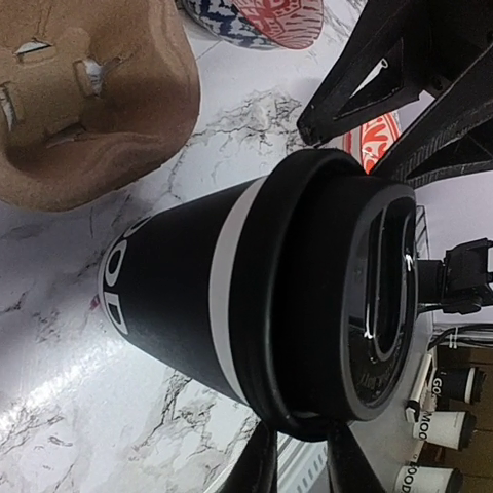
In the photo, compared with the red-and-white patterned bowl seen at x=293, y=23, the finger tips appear lower.
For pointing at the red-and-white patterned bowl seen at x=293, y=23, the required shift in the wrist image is up.
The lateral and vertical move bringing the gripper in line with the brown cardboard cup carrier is 10 centimeters left and 10 centimeters up.
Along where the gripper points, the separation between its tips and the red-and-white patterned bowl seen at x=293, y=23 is 19 centimeters.
